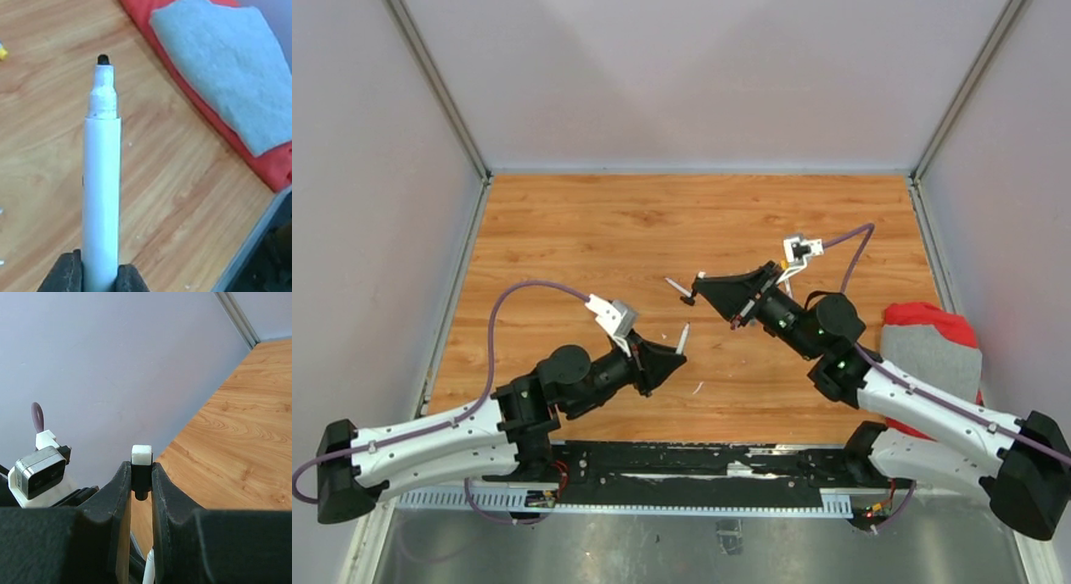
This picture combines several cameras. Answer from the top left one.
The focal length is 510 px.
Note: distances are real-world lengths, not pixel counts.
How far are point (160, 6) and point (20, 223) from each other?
1.100 ft

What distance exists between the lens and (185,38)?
57.8 cm

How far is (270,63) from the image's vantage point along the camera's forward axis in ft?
2.100

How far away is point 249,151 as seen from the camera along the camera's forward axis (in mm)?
563

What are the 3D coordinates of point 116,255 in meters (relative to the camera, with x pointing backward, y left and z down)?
(-0.128, 0.008, 0.028)

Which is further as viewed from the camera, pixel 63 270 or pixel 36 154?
pixel 36 154

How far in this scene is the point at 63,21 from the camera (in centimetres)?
54.7

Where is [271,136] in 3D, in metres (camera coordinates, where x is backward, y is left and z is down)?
(-0.571, -0.135, -0.009)

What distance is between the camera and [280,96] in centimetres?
61.7

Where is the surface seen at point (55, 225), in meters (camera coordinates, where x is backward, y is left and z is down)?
(-0.392, 0.071, 0.062)

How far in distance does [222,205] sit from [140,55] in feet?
0.639

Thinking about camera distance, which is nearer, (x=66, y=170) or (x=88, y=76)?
(x=66, y=170)

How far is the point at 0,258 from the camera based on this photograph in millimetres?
350

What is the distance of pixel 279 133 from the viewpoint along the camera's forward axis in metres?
0.580

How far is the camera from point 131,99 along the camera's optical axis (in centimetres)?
53.4

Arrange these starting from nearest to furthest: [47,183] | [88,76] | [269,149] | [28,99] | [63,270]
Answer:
[63,270], [47,183], [28,99], [88,76], [269,149]

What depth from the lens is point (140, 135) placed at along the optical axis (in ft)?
1.668

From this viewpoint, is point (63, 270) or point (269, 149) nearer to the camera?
point (63, 270)

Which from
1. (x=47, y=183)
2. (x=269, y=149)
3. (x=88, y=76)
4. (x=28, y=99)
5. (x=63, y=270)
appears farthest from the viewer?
(x=269, y=149)

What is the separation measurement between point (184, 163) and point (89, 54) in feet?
0.493

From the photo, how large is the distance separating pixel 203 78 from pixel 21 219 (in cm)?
27.7

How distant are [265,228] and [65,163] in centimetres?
22.4

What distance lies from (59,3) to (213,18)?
17.9 cm
